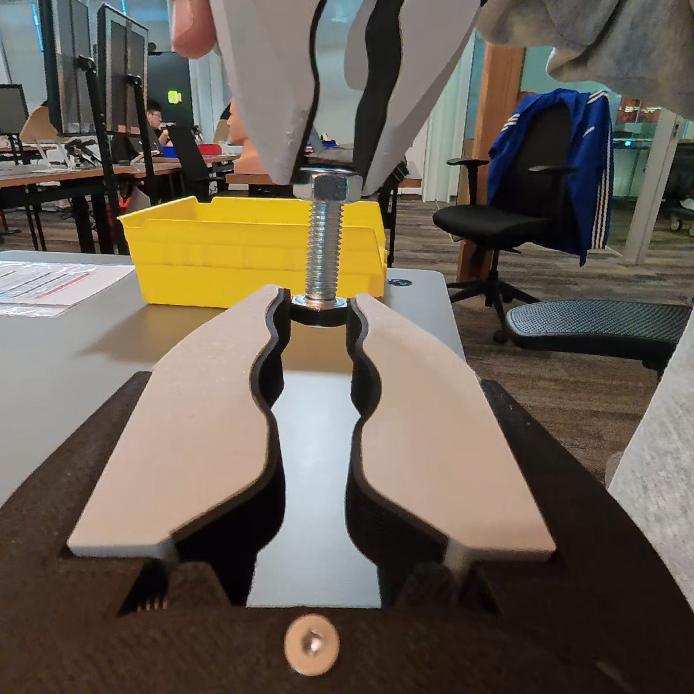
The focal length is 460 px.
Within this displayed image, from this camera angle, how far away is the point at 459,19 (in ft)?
0.38

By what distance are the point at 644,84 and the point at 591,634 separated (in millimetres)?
340

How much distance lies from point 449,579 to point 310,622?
0.02 metres

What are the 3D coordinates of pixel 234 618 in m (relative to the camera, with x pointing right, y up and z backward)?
(-0.013, -0.031, -0.053)

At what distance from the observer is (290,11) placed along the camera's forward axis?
0.10 m

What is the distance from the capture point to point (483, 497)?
72mm

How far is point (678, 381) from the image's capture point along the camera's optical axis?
223 millimetres

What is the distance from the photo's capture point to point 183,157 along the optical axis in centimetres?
334.2

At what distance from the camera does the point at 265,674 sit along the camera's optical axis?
0.05 m

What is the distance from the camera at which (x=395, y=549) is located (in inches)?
2.84

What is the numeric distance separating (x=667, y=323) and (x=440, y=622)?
446 mm

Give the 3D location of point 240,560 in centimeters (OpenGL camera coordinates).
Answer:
(-1.8, -3.5, -7.6)

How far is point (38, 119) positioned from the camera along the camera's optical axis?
223.6 centimetres

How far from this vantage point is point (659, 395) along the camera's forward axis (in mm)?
232

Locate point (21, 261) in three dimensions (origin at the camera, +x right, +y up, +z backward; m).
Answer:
(-0.530, 0.137, -0.710)
